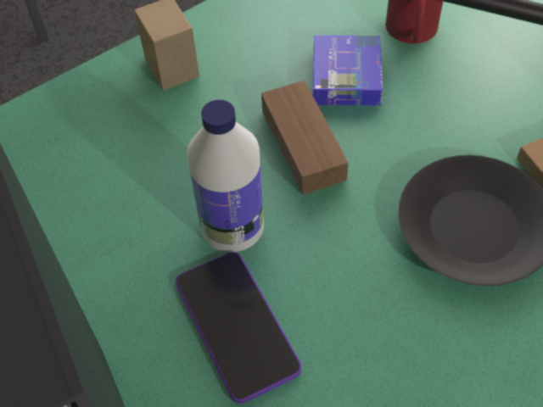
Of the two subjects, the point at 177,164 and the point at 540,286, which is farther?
the point at 177,164

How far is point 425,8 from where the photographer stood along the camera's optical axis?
0.916m

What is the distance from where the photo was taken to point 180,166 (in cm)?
89.6

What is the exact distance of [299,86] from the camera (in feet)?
3.002

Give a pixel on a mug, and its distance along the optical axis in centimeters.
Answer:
[411,19], 96.3 centimeters

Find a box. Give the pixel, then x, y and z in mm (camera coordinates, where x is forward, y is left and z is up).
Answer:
[167,42], at (907, 118, 183)

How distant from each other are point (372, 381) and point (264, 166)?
0.274m

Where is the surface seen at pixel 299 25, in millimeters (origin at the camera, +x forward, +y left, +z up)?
(1020, -35, 229)

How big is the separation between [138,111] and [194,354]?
321 millimetres

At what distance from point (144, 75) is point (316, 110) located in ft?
0.749

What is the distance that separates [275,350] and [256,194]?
151 millimetres

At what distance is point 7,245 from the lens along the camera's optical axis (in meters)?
0.377

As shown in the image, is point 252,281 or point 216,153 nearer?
point 216,153

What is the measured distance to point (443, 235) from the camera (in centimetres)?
83.0

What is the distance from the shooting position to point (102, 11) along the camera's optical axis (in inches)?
90.52

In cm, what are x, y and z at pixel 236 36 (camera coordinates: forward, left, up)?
(101.2, 4.5, 21.3)

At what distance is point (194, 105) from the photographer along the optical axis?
947 mm

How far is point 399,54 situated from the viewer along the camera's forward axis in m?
0.985

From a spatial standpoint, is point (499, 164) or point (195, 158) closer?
point (195, 158)
